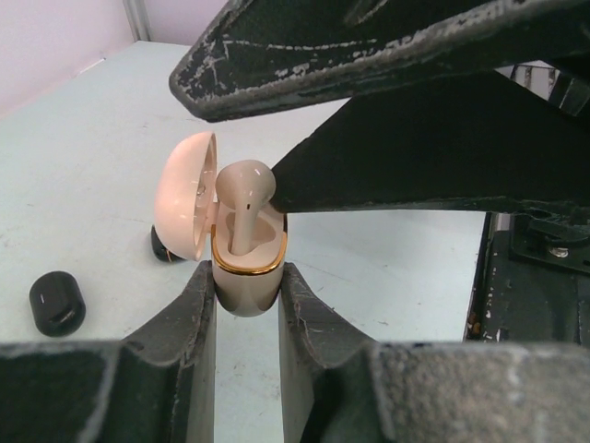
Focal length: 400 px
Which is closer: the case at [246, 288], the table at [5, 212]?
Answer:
the case
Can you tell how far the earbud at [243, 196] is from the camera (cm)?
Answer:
10.8 cm
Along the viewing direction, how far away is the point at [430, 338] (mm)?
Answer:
309 mm
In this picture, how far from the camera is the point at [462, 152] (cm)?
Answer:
9.2 cm
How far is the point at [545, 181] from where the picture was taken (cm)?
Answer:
9.1 cm
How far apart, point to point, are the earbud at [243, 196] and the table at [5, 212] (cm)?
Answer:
45.3 cm
